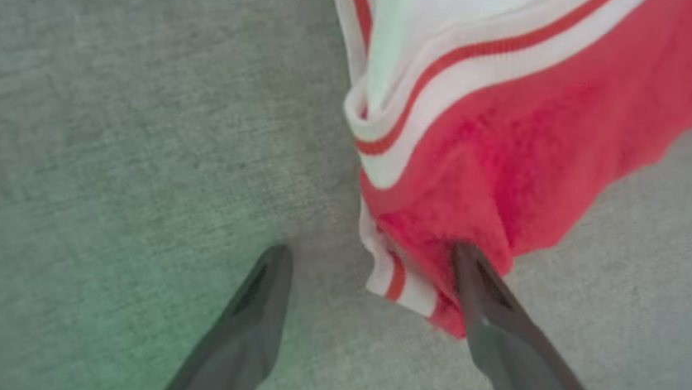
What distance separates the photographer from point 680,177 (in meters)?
0.141

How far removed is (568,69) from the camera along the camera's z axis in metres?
0.110

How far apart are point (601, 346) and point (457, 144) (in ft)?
0.350

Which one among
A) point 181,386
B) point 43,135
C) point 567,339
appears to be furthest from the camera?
point 567,339

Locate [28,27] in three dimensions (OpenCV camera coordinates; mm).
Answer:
(-72, -38, 91)

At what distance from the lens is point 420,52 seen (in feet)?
0.322

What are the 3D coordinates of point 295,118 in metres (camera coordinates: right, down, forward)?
(-0.013, -0.020, 0.103)

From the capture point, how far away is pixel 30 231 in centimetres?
9.6

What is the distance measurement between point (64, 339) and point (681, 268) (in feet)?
0.684

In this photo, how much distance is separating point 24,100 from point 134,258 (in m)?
0.043

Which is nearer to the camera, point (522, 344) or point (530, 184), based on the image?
point (522, 344)

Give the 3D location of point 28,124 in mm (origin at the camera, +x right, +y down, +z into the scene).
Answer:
(-72, -16, 93)

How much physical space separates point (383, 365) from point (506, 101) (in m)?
0.085

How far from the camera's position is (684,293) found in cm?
15.1

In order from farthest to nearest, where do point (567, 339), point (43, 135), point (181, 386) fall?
point (567, 339) → point (43, 135) → point (181, 386)

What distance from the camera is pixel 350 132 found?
0.106 meters

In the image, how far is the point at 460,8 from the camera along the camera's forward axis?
9.7 cm

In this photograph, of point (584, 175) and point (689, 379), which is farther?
point (689, 379)

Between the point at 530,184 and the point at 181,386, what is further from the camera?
the point at 530,184

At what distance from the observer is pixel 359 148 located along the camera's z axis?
10.4cm

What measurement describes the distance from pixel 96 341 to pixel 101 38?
0.073m

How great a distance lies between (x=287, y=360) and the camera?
4.44 inches

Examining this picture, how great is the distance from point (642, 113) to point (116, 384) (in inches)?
6.83
